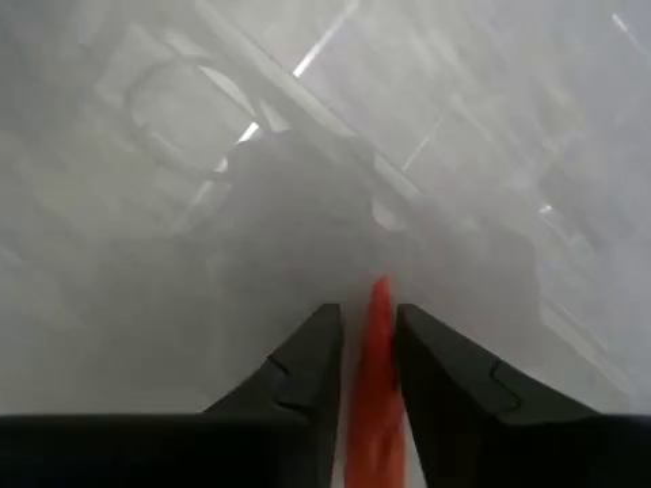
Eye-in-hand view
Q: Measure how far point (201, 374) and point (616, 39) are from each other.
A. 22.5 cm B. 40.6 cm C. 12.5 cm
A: C
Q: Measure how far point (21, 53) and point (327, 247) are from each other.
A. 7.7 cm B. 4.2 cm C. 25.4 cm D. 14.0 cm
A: A
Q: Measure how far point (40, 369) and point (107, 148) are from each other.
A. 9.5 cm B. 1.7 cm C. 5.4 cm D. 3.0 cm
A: C
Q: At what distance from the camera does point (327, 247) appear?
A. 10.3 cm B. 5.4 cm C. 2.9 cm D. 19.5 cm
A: A
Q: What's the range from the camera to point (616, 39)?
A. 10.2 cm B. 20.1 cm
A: A
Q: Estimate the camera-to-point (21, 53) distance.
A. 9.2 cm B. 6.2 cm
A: A
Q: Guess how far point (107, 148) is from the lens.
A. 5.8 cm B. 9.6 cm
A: B
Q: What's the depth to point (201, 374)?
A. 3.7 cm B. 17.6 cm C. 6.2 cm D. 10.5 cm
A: D
